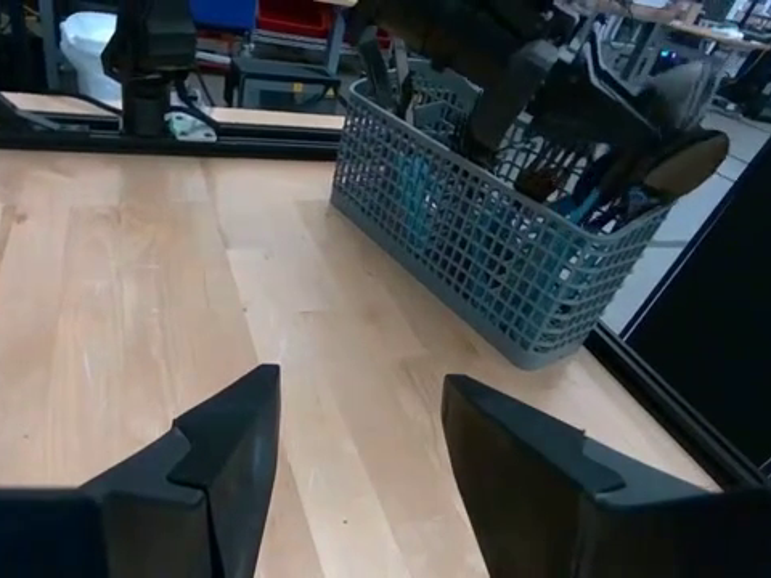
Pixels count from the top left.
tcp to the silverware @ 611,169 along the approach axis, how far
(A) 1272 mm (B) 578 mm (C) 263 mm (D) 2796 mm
(C) 263 mm

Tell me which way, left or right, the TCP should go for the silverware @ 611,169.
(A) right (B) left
(A) right

